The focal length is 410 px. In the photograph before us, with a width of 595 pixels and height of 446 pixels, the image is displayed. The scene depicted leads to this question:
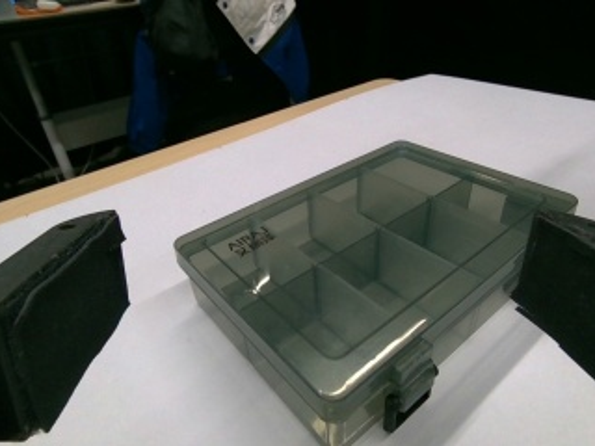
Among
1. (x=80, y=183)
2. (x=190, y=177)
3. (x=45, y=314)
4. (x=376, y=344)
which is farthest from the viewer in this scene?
(x=80, y=183)

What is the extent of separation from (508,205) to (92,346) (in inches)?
10.47

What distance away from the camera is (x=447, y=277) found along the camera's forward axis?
188 mm

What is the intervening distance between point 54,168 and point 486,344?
192.9 centimetres

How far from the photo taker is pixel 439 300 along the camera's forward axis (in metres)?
0.177

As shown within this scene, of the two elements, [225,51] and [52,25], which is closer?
[52,25]

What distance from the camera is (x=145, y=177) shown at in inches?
15.90

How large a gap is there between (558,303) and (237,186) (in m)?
0.318

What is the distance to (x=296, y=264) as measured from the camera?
0.684ft

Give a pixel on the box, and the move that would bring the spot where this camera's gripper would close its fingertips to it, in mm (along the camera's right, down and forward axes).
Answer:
(365, 270), offset (31, 26, 128)

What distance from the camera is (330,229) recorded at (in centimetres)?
27.1

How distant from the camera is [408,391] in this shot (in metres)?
0.159

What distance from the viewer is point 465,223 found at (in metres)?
0.244

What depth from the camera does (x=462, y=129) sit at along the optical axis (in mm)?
451

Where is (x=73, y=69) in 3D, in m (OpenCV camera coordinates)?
(-0.848, -0.580, 1.508)

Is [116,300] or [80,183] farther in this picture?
[80,183]

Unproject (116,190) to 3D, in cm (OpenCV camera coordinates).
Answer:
(-17.4, -3.1, 38.5)

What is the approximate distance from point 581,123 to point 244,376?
45.6 cm
